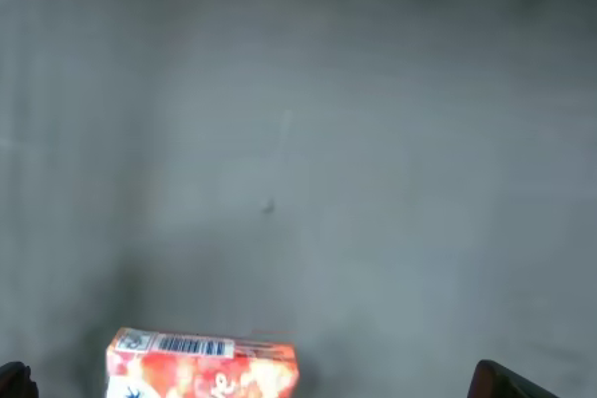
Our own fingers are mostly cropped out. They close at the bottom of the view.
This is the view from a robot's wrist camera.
How far must I translate sideways so my jaws align with the packet? Roughly is fine. Spell it out.
two centimetres to the left

How far is the packet from where the picture was taken? Roughly is fine. Spell it out.
sixteen centimetres

Teleop check: in the wrist view, should I jog up or down to line up with the packet, and how far? Roughly is fine. Spell it out.
five centimetres down

